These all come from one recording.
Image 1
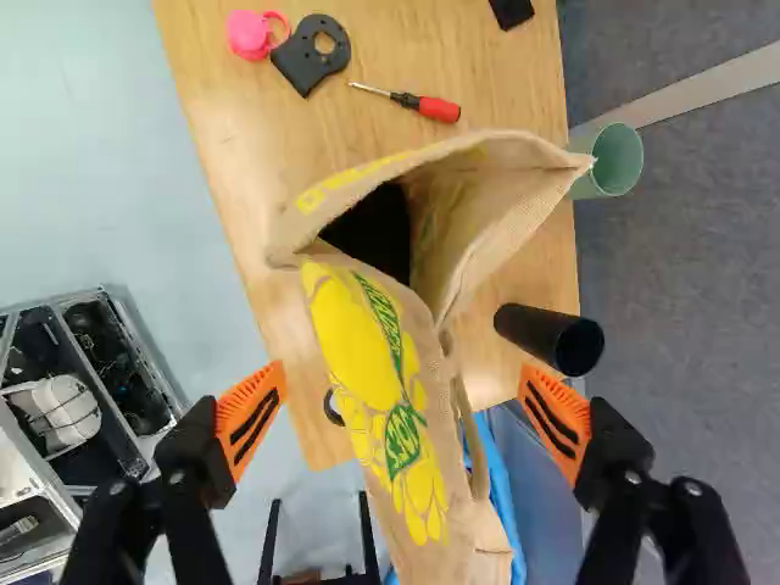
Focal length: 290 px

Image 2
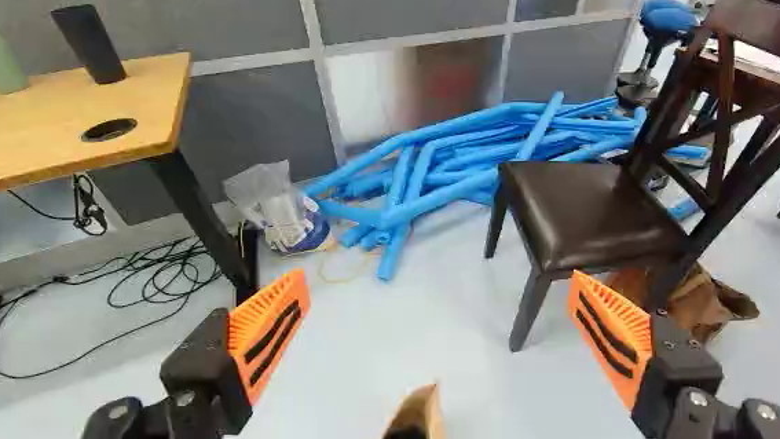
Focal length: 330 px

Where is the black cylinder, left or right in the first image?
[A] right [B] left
[A] right
